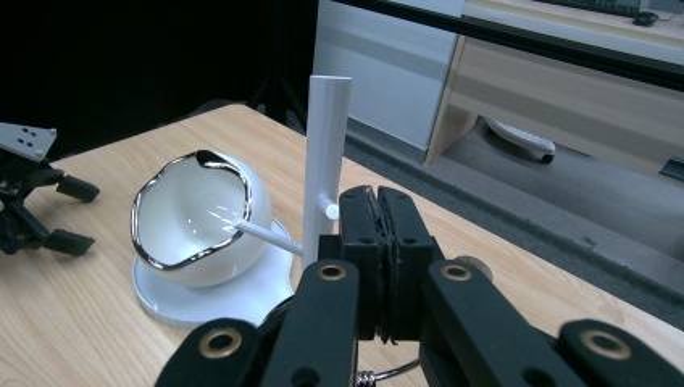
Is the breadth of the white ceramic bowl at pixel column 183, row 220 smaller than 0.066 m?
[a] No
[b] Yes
[a]
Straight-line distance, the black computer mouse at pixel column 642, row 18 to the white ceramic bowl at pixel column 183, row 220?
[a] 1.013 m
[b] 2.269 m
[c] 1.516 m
[c]
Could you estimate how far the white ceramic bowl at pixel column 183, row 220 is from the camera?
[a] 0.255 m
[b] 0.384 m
[b]
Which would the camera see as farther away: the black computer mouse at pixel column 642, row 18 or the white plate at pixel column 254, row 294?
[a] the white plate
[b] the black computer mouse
[b]
